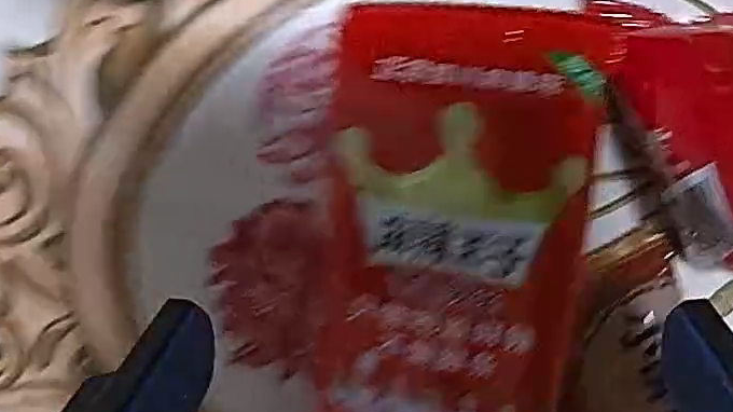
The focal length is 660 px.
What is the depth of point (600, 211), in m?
0.146
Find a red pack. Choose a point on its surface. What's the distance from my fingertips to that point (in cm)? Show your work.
Where the fingertips would meet: at (430, 295), depth ≈ 13.1 cm
Red pack: at (419, 309), depth ≈ 13.6 cm
Forward = object depth − fingertip depth = 13.6 − 13.1 = 0.5 cm
Right of the fingertips ≈ -0.2 cm
Down from the fingertips ≈ 0.4 cm
Total distance = √(forward² + right² + down²) = √(0.5² + (-0.2)² + 0.4²) = 0.7 cm
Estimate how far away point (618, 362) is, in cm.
14.1
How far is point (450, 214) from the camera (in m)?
0.134
